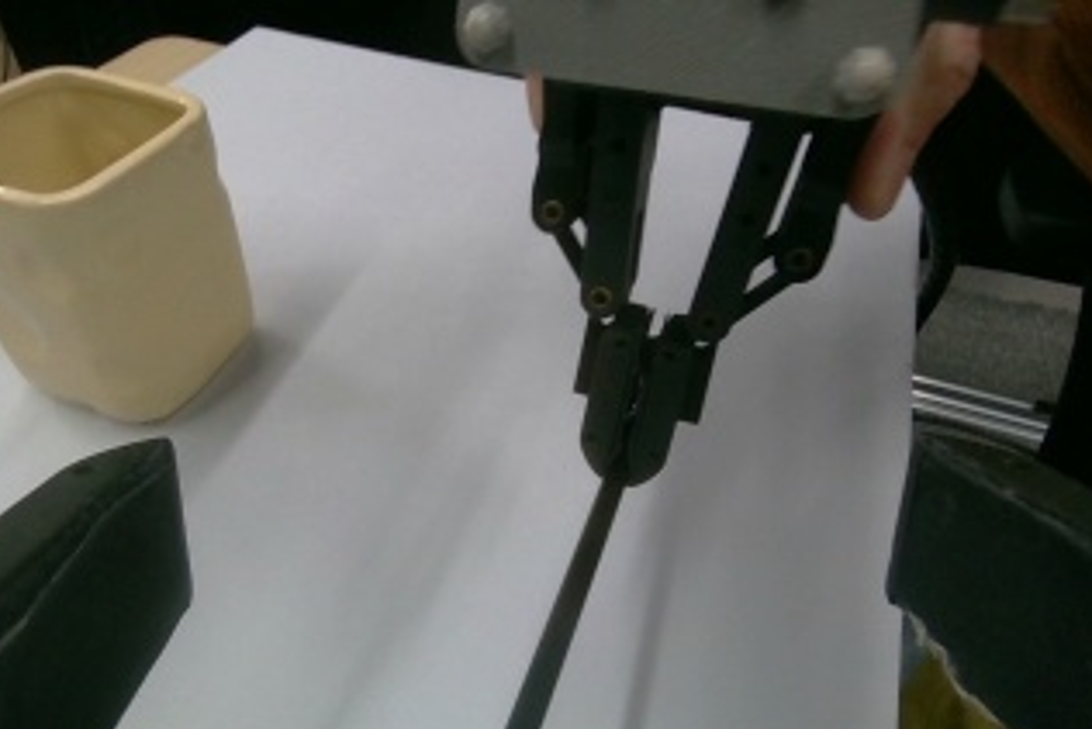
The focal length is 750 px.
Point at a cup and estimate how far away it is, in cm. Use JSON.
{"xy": [88, 243], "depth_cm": 24.4}
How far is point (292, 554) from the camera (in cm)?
27.4
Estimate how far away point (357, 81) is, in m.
0.538
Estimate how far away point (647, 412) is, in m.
0.183
